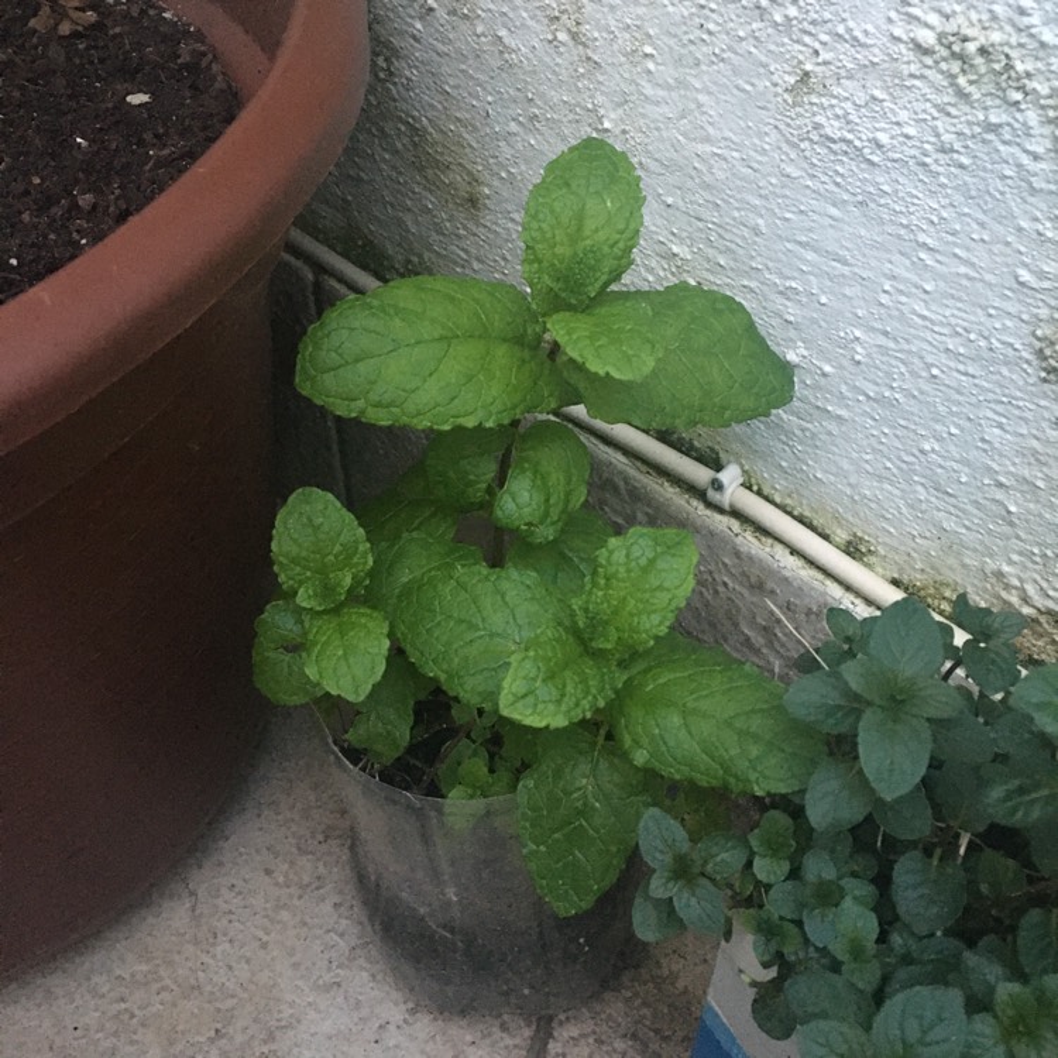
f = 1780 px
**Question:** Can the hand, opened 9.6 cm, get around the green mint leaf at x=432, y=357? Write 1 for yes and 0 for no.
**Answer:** 1

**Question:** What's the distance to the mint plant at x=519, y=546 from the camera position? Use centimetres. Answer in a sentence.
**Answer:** The distance between the lens and the mint plant at x=519, y=546 is 47.9 cm.

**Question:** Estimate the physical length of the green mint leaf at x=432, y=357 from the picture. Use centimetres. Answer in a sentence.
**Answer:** Based on the photo, the length of the green mint leaf at x=432, y=357 is estimated at 6.4 cm.

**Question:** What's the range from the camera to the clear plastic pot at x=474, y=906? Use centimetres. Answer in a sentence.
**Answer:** The estimated depth of the clear plastic pot at x=474, y=906 from the camera is 54.8 cm.

